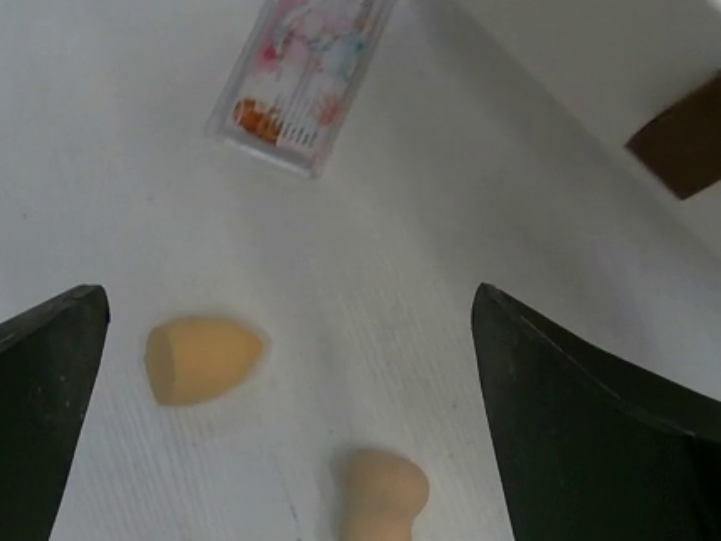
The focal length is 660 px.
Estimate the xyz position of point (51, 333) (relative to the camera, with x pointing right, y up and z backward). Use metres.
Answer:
(-0.055, -0.011, -0.115)

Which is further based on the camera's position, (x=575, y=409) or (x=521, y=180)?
(x=521, y=180)

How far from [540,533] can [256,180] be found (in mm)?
262

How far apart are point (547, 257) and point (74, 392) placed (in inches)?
10.60

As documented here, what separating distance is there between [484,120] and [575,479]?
0.933 feet

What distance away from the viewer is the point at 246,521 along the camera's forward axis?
0.319 m

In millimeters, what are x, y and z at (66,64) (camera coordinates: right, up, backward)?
(-160, 112, -342)

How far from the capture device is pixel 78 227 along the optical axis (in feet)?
1.086

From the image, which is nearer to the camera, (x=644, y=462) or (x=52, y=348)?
(x=644, y=462)

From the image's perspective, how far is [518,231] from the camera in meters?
0.348

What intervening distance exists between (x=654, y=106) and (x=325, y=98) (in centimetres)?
19.8

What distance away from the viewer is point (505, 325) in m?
0.128

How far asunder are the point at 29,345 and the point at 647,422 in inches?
3.63

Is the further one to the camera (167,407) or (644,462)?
(167,407)

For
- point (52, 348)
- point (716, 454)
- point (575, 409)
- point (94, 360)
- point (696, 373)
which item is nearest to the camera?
point (716, 454)

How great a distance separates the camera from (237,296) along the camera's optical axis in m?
0.333

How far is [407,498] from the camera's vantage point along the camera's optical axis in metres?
0.295

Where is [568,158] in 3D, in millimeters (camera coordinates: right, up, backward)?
(111, 60, -356)

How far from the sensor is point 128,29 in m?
0.347

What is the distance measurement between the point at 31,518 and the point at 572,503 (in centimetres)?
8.7

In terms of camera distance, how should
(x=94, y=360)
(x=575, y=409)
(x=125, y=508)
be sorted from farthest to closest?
(x=125, y=508), (x=94, y=360), (x=575, y=409)

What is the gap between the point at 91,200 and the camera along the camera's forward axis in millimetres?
333

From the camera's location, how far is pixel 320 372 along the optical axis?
33.1cm
